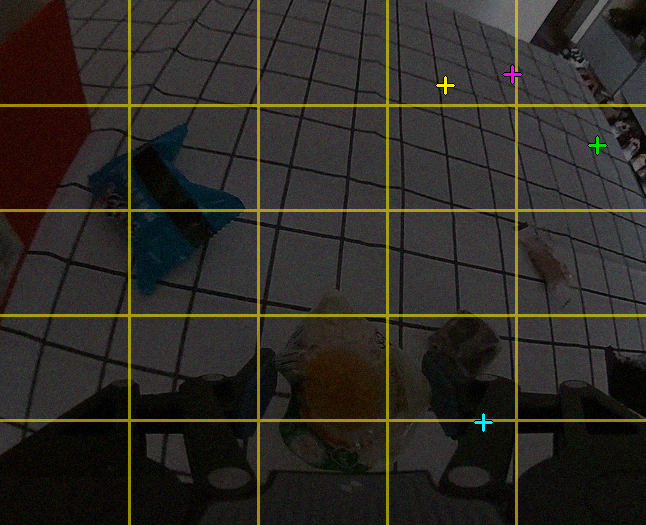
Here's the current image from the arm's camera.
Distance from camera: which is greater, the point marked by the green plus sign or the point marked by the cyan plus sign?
The point marked by the green plus sign.
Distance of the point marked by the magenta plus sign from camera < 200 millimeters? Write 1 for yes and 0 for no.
0
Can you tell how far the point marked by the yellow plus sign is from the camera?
Approx. 340 millimeters.
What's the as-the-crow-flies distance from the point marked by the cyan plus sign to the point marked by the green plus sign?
Approx. 439 millimeters.
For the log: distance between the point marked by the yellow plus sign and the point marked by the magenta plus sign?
Approx. 117 millimeters.
